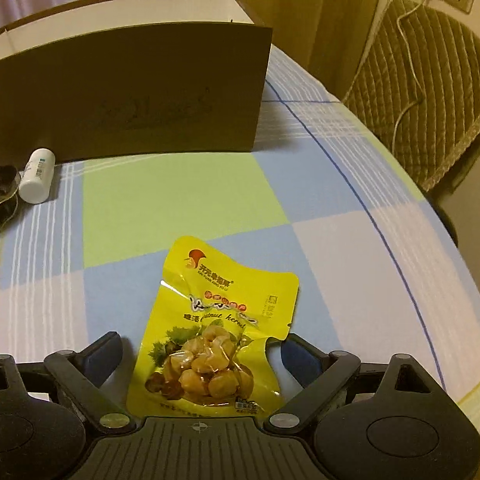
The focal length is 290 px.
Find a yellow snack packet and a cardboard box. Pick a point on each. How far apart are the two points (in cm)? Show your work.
Yellow snack packet: at (203, 362), depth ≈ 12.2 cm
Cardboard box: at (84, 79), depth ≈ 16.4 cm
Gap in the image plane ≈ 19.6 cm
Depth gap = 16.4 - 12.2 = 4.2 cm
Straight-line distance = sqrt(gap in the image plane^2 + depth gap^2) = sqrt(19.6^2 + 4.2^2) = 20.0 cm
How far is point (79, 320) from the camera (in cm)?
16.7
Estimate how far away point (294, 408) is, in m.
0.063
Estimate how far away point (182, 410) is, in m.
0.118
